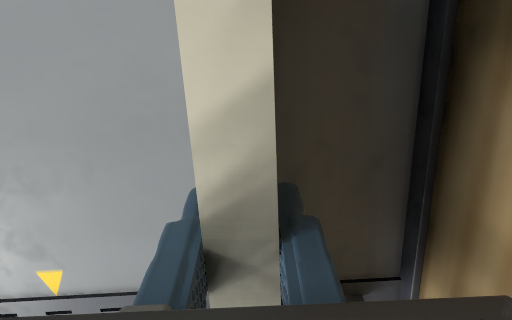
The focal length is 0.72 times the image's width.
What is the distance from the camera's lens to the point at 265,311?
7.2 cm

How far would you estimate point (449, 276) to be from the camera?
26.9 centimetres

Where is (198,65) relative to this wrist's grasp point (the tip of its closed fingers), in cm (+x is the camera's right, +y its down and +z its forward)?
(-1.0, -4.4, -6.5)

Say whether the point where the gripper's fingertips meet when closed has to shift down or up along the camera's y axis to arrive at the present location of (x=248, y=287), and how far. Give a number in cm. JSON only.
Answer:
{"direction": "down", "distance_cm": 2.2}

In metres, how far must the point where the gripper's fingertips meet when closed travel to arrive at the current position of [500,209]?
0.149

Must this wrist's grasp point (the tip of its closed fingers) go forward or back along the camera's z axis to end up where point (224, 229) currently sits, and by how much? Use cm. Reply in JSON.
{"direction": "back", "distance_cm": 4.7}

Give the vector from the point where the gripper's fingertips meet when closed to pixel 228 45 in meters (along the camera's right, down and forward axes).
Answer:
(-0.002, -0.049, -0.067)

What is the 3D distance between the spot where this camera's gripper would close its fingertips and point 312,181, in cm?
15.2

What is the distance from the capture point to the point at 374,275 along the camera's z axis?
34.1 cm

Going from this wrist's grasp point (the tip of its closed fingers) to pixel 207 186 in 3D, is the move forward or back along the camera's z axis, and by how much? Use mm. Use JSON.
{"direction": "back", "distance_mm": 52}

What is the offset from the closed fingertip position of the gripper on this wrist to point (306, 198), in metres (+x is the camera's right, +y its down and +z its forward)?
(0.047, 0.013, 0.149)

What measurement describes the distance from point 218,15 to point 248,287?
84mm

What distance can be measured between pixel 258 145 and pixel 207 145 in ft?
0.047

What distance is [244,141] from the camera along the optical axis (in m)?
0.105

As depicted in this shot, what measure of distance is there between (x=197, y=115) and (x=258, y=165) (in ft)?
0.073

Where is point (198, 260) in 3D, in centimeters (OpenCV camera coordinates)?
(-1.7, 3.0, 11.2)

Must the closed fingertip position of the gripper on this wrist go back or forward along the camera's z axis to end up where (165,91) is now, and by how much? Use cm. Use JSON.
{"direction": "forward", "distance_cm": 11.4}

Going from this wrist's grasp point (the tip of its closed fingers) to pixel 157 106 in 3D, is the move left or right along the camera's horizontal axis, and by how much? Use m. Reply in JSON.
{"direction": "left", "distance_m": 0.069}

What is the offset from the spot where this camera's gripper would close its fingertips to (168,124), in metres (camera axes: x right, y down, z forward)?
(-0.062, -0.047, 0.123)

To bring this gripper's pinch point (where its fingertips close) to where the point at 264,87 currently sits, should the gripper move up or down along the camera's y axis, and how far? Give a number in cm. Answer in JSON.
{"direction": "up", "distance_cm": 3.9}
